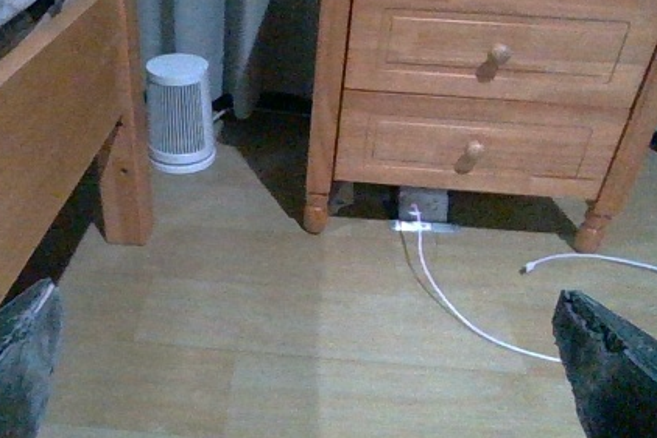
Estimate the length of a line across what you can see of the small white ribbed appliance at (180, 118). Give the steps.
Actual span ≈ 20.4 cm
Opposite edges: (177, 53), (184, 173)
Span in pixels = √((184 − 177)² + (173 − 53)²) = 120 px
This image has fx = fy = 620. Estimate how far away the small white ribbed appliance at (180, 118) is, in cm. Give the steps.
Depth = focal length × actual span ÷ span in pixels = 620 × 20.4 ÷ 120 = 105.4 cm
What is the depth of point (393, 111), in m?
0.849
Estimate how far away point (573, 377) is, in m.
0.095
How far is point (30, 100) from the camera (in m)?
0.499
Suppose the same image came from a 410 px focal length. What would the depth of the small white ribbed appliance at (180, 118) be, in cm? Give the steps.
Depth = focal length × actual span ÷ span in pixels = 410 × 20.4 ÷ 120 = 69.7 cm
